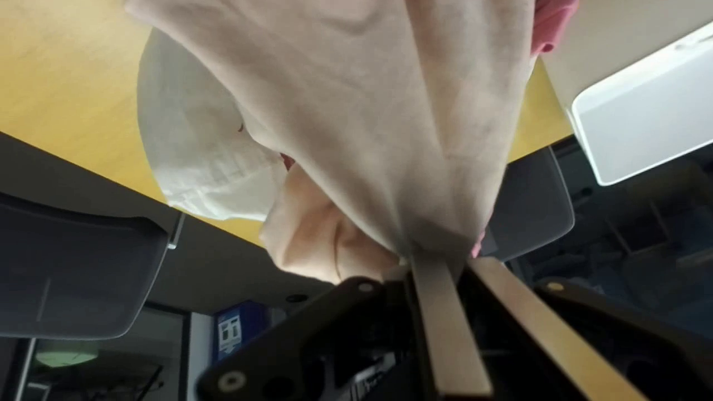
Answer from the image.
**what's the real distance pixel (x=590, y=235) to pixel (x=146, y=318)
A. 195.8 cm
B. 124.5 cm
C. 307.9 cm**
C

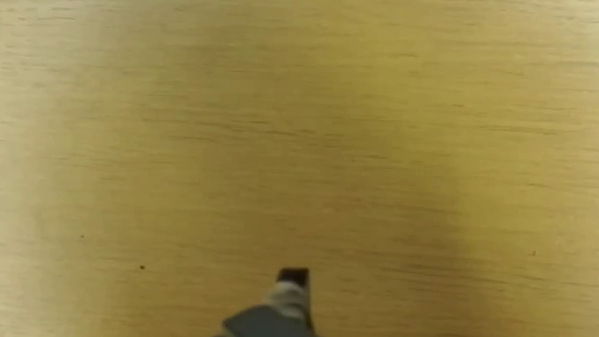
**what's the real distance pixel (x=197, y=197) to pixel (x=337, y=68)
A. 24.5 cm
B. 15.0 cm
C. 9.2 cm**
C

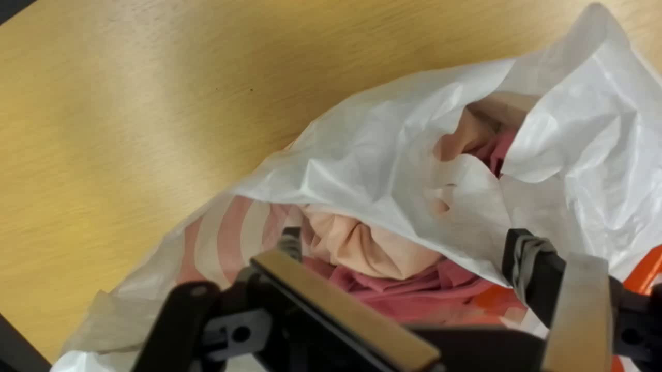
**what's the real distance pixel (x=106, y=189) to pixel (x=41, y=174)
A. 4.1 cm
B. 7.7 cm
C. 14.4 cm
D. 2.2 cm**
B

